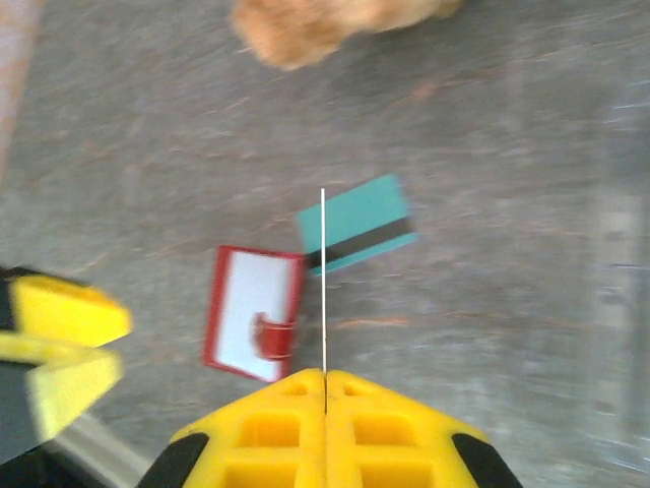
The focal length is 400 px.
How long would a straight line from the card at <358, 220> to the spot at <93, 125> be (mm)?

348 mm

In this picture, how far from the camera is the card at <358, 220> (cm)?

30.1 cm

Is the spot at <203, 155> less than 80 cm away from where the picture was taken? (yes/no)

Yes

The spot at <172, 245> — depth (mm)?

379 mm

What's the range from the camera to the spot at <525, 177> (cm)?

25.6 cm

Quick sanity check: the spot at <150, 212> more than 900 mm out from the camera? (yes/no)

No

